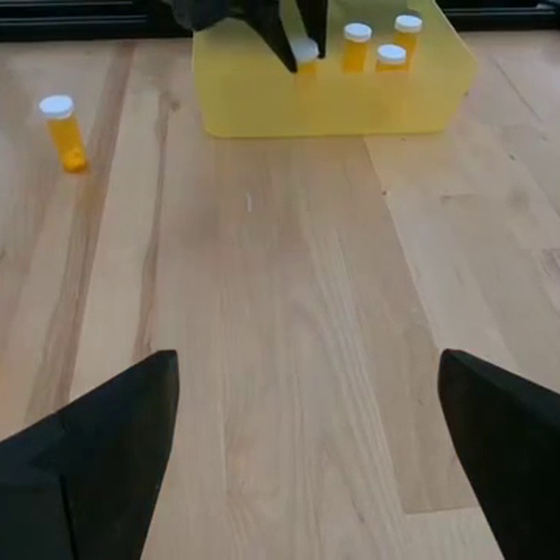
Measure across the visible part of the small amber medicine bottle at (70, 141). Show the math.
True span ≈ 6.5 cm
Edge pixels: (53, 96), (81, 170)
Span in the image = √((81 - 53)² + (170 - 96)²) = 79 px
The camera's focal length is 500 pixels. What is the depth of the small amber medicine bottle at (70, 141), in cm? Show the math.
Distance = focal length × true span / span in the image = 500 × 6.5 / 79 = 41.1 cm
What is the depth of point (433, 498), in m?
0.27
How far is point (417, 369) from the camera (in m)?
0.32
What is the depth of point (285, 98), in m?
0.45
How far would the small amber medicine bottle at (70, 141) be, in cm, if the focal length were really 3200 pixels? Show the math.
Distance = focal length × true span / span in the image = 3200 × 6.5 / 79 = 263.3 cm
